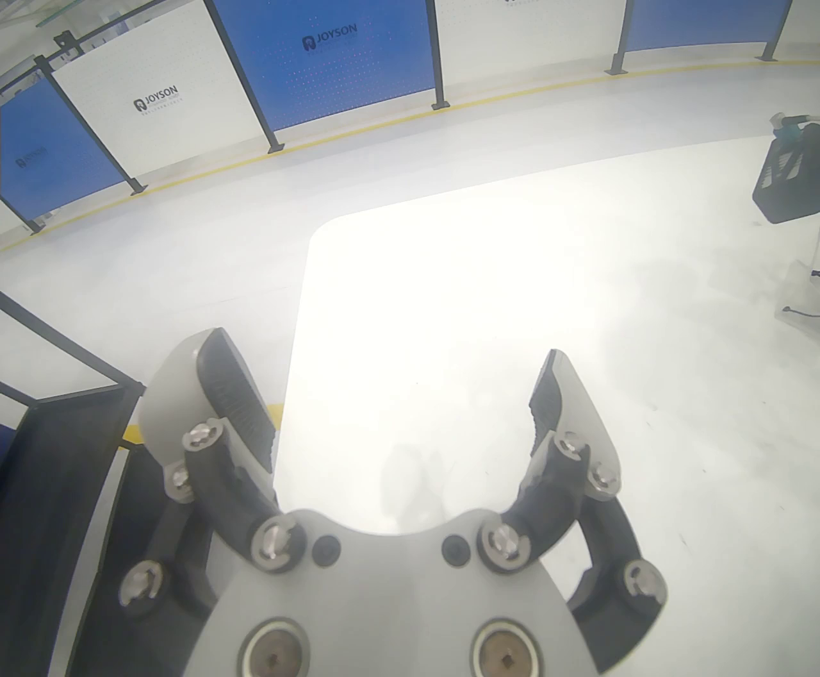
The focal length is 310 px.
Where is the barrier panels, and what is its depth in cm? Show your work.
Pixel: (333, 57)
Edge pixels: (239, 66), (432, 66)
Apparent span = 432 − 239 = 193 px
Real span ≈ 146.7 cm
Depth = focal length × real span / apparent span = 310 × 146.7 / 193 = 235.6 cm
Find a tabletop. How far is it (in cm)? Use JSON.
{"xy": [448, 288], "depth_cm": 33.9}
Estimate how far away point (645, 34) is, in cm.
207.7
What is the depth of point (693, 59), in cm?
216.1
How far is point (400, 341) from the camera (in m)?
0.310
